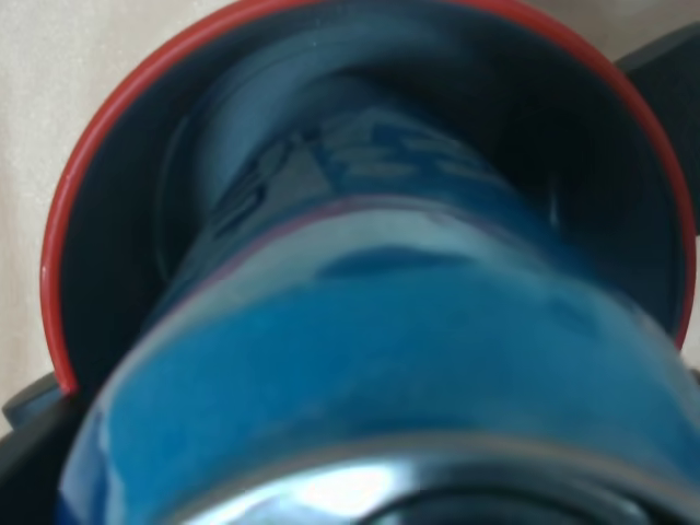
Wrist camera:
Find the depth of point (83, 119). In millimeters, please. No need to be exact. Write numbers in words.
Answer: two hundred six millimetres
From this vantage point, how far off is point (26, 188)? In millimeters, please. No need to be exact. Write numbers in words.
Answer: two hundred thirteen millimetres
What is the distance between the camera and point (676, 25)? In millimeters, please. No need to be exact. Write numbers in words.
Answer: two hundred two millimetres
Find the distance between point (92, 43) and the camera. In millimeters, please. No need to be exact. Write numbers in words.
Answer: one hundred ninety-nine millimetres
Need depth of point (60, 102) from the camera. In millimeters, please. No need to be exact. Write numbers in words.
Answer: two hundred four millimetres
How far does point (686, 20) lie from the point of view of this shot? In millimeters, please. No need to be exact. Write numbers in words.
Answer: two hundred two millimetres
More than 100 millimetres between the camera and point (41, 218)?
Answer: yes
